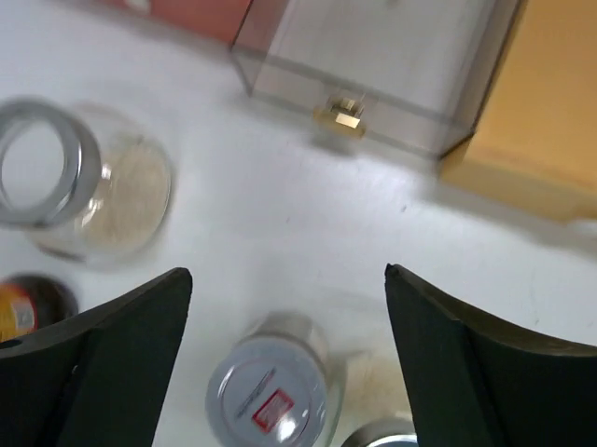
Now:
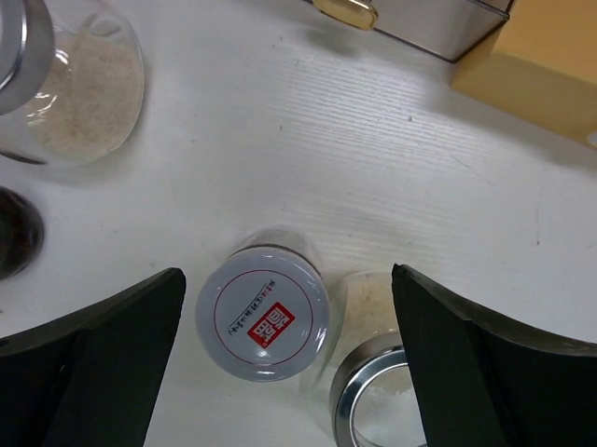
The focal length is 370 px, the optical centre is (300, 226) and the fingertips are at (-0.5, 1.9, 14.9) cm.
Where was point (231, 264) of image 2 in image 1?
[239, 352]
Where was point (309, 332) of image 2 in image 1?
[307, 419]
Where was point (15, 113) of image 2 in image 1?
[67, 220]
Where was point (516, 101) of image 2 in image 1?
[498, 192]
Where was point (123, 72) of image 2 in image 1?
[153, 178]
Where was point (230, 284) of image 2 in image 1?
[237, 371]
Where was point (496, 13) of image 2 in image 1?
[466, 128]
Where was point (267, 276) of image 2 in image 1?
[270, 363]
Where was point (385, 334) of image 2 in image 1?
[389, 420]
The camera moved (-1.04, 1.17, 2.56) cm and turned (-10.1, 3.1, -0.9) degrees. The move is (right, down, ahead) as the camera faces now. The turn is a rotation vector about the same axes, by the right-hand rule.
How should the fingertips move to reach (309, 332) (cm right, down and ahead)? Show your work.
Match in image 1: (307, 419)
Lens distortion: small
Corrected for the turn = (307, 419) rotated by (10.1, -3.1, 0.9) degrees = (285, 342)
Parallax in x = 285 - 309 = -24 px
Pixels from centre = 285 - 300 = -15 px
Depth = (focal length · move right - pixels from centre · move ahead) / parallax = (370 · (-1.04) - (-15) · 2.56) / (-24) = (-384.8 - (-38.4)) / (-24) = -346.4 / (-24) = 14.4 cm
Right of the camera = (x - centre x) · depth / focal length = (309 - 300) · 14.4 / 370 = 0.4 cm
Down from the camera = (y - centre y) · depth / focal length = (332 - 226) · 14.4 / 370 = 4.1 cm
From the fingertips = (right, down, depth) - fingertips = (0.4, 4.1, 14.4) - (-0.5, 1.9, 14.9) = (0.9, 2.2, -0.5) cm
Between the fingers? maybe
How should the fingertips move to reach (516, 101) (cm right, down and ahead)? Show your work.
Match in image 1: (498, 192)
Lens distortion: small
Corrected for the turn = (498, 192) rotated by (10.1, -3.1, 0.9) degrees = (480, 129)
Parallax in x = 480 - 516 = -36 px
Pixels from centre = 480 - 300 = 180 px
Depth = (focal length · move right - pixels from centre · move ahead) / parallax = (370 · (-1.04) - 180 · 2.56) / (-36) = (-384.8 - 460.8) / (-36) = -845.6 / (-36) = 23.5 cm
Right of the camera ≈ 13.9 cm
Down from the camera ≈ -8.1 cm
From the fingertips = (right, down, depth) - fingertips = (13.9, -8.1, 23.5) - (-0.5, 1.9, 14.9) = (14.4, -10.0, 8.6) cm
Between the fingers? no
